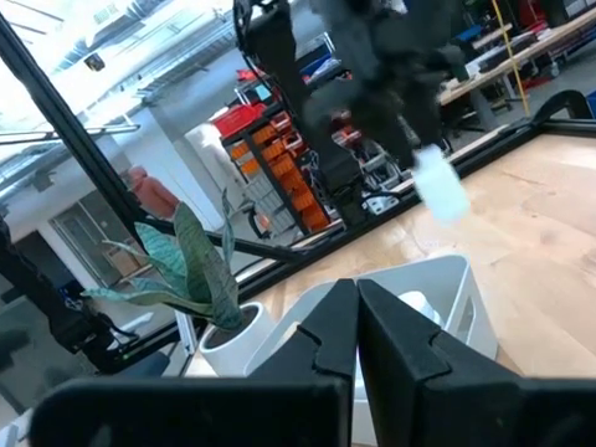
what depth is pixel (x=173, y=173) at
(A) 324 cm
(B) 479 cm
(B) 479 cm
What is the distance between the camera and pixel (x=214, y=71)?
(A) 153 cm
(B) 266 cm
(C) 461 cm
(C) 461 cm
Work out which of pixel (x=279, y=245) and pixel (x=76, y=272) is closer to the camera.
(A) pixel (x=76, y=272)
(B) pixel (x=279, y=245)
(B) pixel (x=279, y=245)
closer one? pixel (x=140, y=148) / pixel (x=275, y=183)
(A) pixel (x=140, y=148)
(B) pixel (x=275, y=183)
(B) pixel (x=275, y=183)
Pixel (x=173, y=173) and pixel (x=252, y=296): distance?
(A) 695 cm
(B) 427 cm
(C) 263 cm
(B) 427 cm
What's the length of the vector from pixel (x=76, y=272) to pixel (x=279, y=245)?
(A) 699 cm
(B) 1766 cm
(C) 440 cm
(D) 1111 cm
(C) 440 cm
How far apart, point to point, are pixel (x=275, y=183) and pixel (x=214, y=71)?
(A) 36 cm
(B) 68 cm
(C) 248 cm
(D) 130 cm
(C) 248 cm
